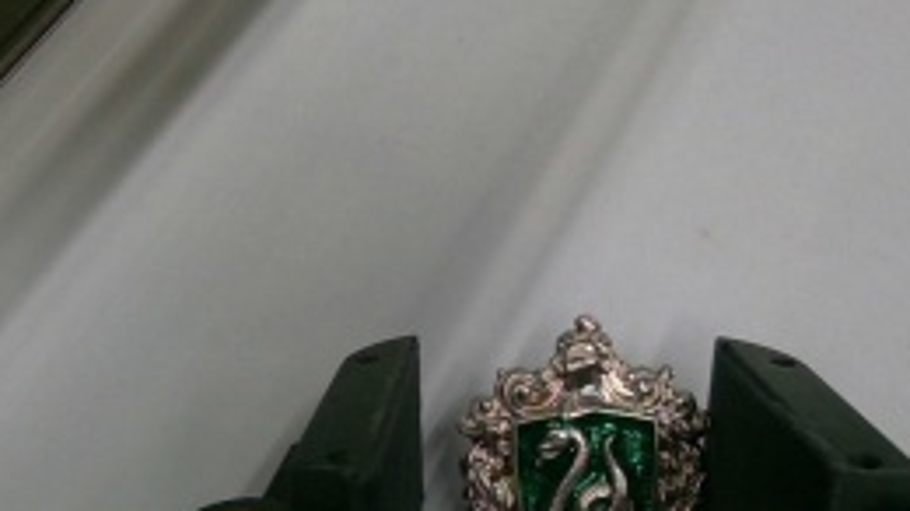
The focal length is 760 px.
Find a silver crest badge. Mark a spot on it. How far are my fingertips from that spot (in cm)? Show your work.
Where the fingertips would meet: at (565, 400), depth ≈ 11.4 cm
Silver crest badge: at (586, 432), depth ≈ 9.7 cm
Forward = object depth − fingertip depth = 9.7 − 11.4 = -1.7 cm
Right of the fingertips ≈ 0.1 cm
Down from the fingertips ≈ 0.3 cm
Distance = √(forward² + right² + down²) = √((-1.7)² + 0.1² + 0.3²) = 1.7 cm
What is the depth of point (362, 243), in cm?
12.8
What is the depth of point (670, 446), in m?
0.09
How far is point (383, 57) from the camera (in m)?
0.14
